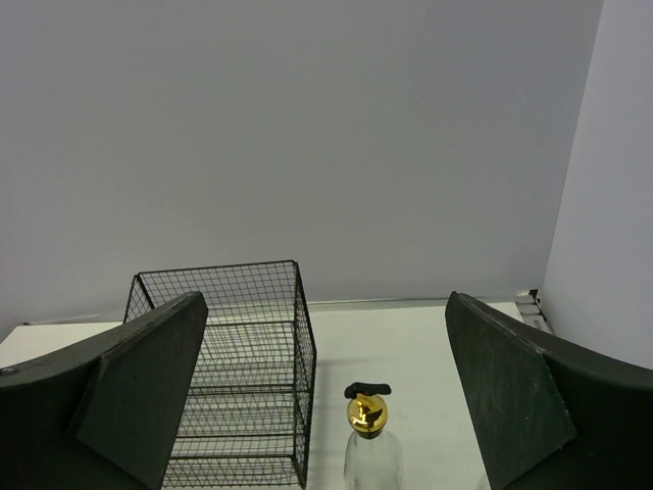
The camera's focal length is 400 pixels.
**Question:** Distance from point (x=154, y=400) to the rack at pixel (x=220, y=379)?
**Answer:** About 65 cm, straight-line.

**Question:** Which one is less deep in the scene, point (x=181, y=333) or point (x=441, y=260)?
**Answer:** That's point (x=181, y=333).

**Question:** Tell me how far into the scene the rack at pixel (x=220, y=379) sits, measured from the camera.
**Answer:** Somewhere near 71 cm.

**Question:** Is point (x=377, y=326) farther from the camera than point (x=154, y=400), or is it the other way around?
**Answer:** Point (x=377, y=326) is the more distant one.

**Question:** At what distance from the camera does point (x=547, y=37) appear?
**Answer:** Somewhere near 55 cm.

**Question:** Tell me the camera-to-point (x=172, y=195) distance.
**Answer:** Close to 73 cm.

